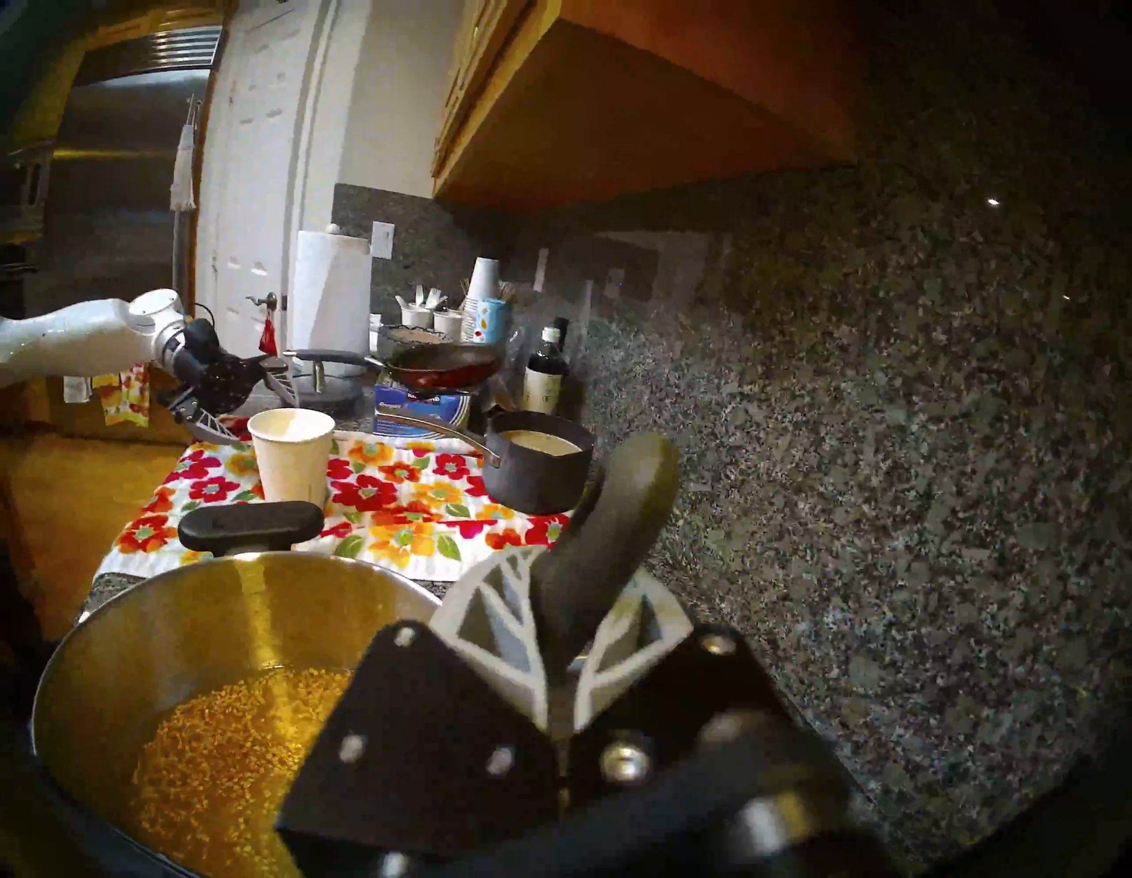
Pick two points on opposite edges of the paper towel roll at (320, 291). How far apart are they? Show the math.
True size ~ 15.6 cm
Endpoints: (292, 291), (369, 293)
Size in pixels = sqrt((369 - 292)**2 + (293 - 291)**2) = 77 px
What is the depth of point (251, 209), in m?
1.45
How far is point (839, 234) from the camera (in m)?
0.34
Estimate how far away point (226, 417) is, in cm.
58.9
